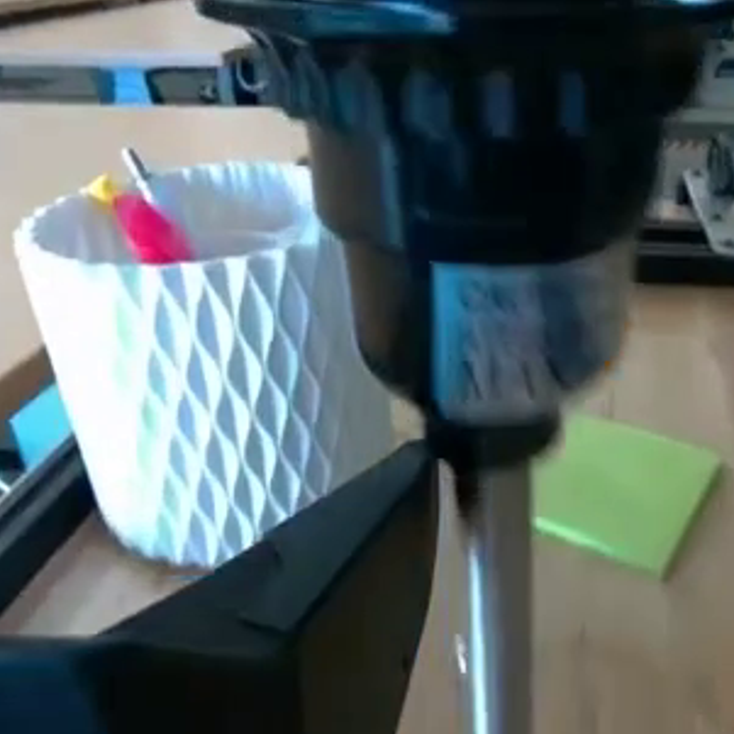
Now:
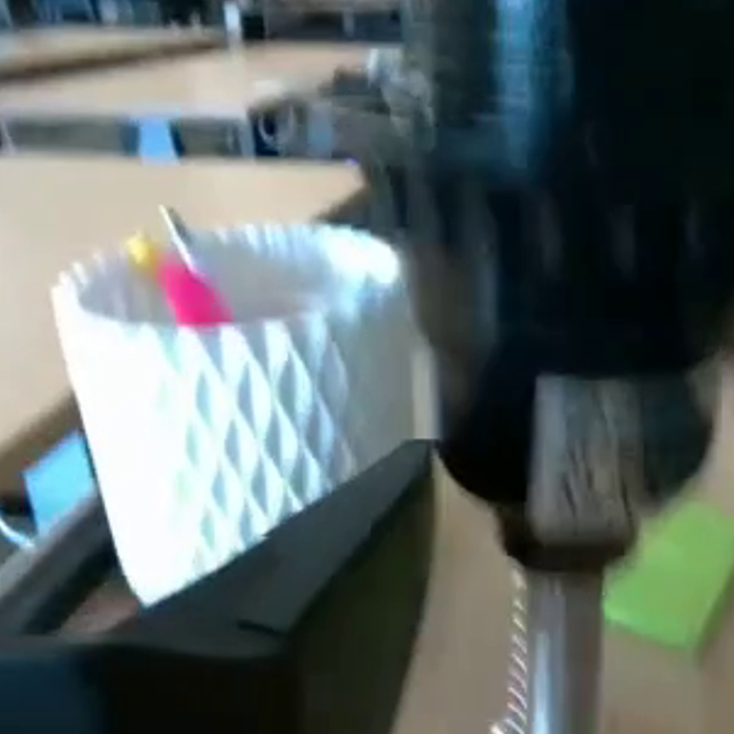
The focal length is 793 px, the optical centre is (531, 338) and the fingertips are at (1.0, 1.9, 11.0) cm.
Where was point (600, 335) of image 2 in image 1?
[496, 220]
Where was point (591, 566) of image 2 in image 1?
[513, 463]
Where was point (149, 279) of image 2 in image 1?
[111, 218]
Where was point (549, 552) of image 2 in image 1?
[467, 444]
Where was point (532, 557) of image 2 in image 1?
[461, 460]
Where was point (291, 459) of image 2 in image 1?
[256, 390]
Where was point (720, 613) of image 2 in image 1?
[689, 536]
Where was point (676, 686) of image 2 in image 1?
[646, 606]
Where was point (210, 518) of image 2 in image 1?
[179, 448]
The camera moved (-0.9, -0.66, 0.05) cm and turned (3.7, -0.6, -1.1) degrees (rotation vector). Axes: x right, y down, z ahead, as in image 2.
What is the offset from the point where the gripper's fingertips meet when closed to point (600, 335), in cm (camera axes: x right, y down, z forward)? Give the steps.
Same point in image 1: (496, 220)
Lens distortion: small
Without the rotation = (496, 220) rotated by (-3.7, 0.6, 1.1) degrees = (506, 271)
Shift in x = 506 - 600 = -94 px
Pixels from centre = 506 - 531 = -25 px
Depth = (focal length * move right - pixels from centre * move ahead) / shift = (793 * (-0.9) - (-25) * 0.05) / (-94) = (-713.7 - (-1.25)) / (-94) = -712.45 / (-94) = 7.6 cm
Right of the camera = (x - centre x) * depth / focal length = (600 - 531) * 7.6 / 793 = 0.7 cm
Down from the camera = (y - centre y) * depth / focal length = (335 - 338) * 7.6 / 793 = 0.0 cm
Offset = (right, down, depth) - fingertips = (0.7, 0.0, 7.6) - (1.0, 1.9, 11.0) = (-0.3, -1.9, -3.4) cm
Would the fingertips close on that exact spot? no
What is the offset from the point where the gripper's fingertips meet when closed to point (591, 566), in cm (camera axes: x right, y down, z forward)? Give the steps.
Same point in image 1: (513, 463)
Lens distortion: small
Without the rotation = (513, 463) rotated by (-3.7, 0.6, 1.1) degrees = (518, 516)
Shift in x = 518 - 591 = -73 px
Pixels from centre = 518 - 531 = -13 px
Depth = (focal length * move right - pixels from centre * move ahead) / shift = (793 * (-0.9) - (-13) * 0.05) / (-73) = (-713.7 - (-0.65)) / (-73) = -713.05 / (-73) = 9.8 cm
Right of the camera = (x - centre x) * depth / focal length = (591 - 531) * 9.8 / 793 = 0.7 cm
Down from the camera = (y - centre y) * depth / focal length = (566 - 338) * 9.8 / 793 = 2.8 cm
Offset = (right, down, depth) - fingertips = (0.7, 2.8, 9.8) - (1.0, 1.9, 11.0) = (-0.3, 0.9, -1.2) cm
Would the fingertips close on that exact spot? yes
